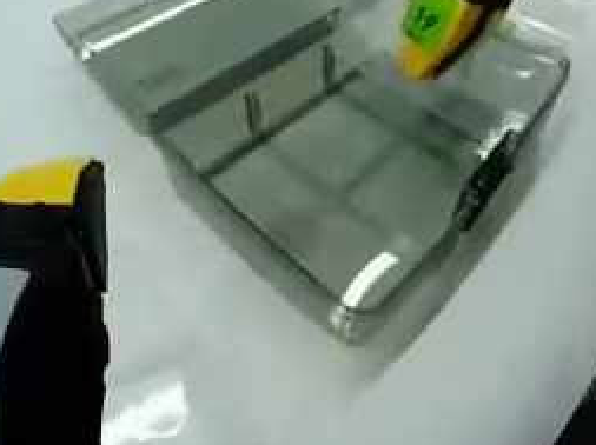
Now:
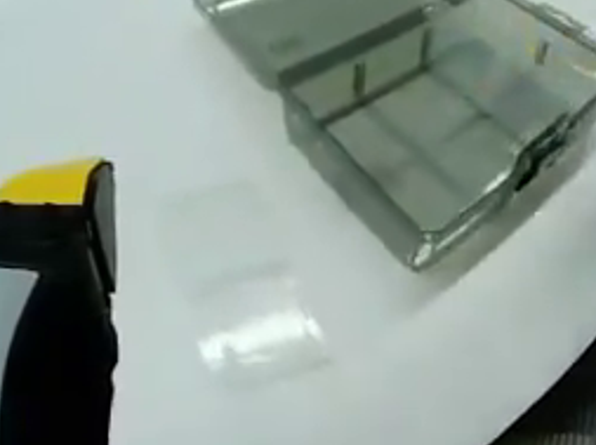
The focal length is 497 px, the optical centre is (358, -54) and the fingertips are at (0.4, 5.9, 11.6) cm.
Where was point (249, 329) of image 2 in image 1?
[169, 425]
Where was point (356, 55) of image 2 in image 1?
[245, 83]
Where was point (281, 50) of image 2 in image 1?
[156, 85]
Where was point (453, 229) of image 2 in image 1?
[384, 289]
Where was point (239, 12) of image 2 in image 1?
[109, 42]
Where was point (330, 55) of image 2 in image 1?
[216, 85]
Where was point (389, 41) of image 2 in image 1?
[284, 62]
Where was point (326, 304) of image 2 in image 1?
[249, 393]
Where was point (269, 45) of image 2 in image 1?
[142, 80]
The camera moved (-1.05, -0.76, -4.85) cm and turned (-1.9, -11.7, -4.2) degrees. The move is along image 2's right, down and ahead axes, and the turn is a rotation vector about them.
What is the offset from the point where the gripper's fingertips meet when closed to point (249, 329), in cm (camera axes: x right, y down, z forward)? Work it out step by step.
In image 1: (169, 425)
Lens distortion: too large to triangulate
Estimated depth ~ 16.1 cm
Right of the camera ~ -4.6 cm
Down from the camera ~ 16.2 cm
From the fingertips = (right, down, depth) - fingertips = (-4.6, 16.2, 16.1) - (0.4, 5.9, 11.6) = (-5.0, 10.3, 4.5) cm
Between the fingers? no
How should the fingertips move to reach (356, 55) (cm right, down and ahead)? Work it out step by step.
In image 1: (245, 83)
Lens distortion: too large to triangulate
Estimated depth ~ 27.6 cm
Right of the camera = (x - centre x) * depth / focal length = (356 - 358) * 27.6 / 497 = -0.1 cm
Down from the camera = (y - centre y) * depth / focal length = (55 - (-54)) * 27.6 / 497 = 6.1 cm
From the fingertips = (right, down, depth) - fingertips = (-0.1, 6.1, 27.6) - (0.4, 5.9, 11.6) = (-0.5, 0.2, 16.0) cm
Between the fingers? no
